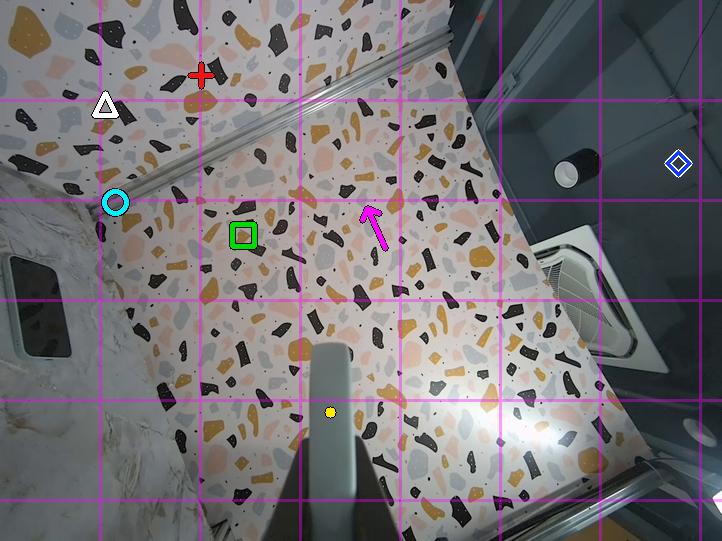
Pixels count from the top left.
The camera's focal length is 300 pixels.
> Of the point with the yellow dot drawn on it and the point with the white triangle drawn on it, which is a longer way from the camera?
Farther: the point with the white triangle drawn on it
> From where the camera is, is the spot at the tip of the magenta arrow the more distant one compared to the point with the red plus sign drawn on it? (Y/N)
Y
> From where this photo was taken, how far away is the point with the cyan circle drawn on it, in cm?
Estimated at 65.9 cm.
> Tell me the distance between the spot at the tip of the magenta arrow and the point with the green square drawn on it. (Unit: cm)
Estimated: 31.4 cm.
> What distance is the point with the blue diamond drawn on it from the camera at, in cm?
I'd estimate 225.5 cm.
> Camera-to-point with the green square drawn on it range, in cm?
71.9 cm, roughly.
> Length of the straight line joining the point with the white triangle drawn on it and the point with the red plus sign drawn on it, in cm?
They're about 16.9 cm apart.
